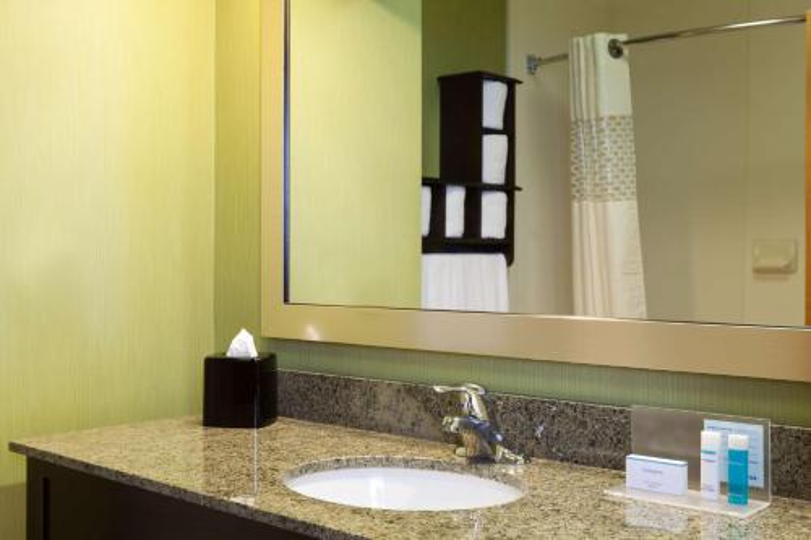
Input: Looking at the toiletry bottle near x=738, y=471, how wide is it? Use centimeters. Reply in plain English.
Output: Side to side, the width of the toiletry bottle near x=738, y=471 is about 3.2 centimeters.
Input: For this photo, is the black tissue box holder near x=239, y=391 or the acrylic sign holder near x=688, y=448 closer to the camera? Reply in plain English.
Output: When the black tissue box holder near x=239, y=391 and the acrylic sign holder near x=688, y=448 are compared by distance to the camera, the closer is the acrylic sign holder.
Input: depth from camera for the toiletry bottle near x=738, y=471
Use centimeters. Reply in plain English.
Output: Relative to the camera, the toiletry bottle near x=738, y=471 sits at a depth of 229.6 centimeters.
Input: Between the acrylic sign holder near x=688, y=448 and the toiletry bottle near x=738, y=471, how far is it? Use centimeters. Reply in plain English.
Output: From the toiletry bottle near x=738, y=471 to the acrylic sign holder near x=688, y=448 it is 13.3 centimeters.
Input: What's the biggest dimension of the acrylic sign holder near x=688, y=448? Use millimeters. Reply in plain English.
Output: In the real world, the longest dimension of the acrylic sign holder near x=688, y=448 is about 251 millimeters.
